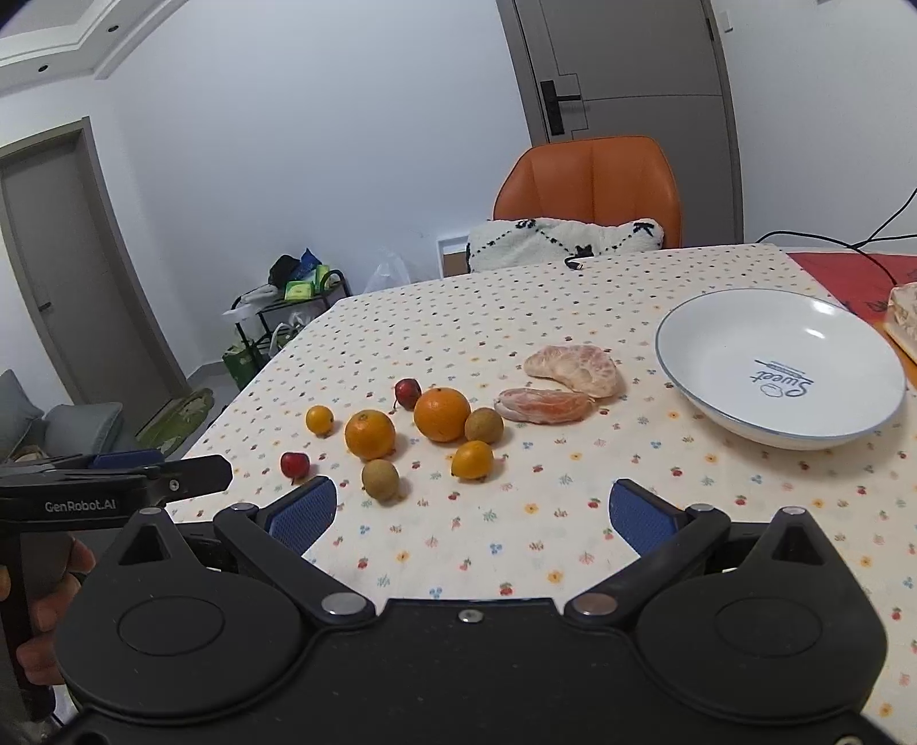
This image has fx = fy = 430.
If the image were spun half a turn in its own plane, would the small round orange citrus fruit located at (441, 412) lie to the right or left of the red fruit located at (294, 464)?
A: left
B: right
A
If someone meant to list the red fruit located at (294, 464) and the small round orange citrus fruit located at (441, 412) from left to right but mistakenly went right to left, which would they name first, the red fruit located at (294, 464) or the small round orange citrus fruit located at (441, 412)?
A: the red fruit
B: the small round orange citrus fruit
B
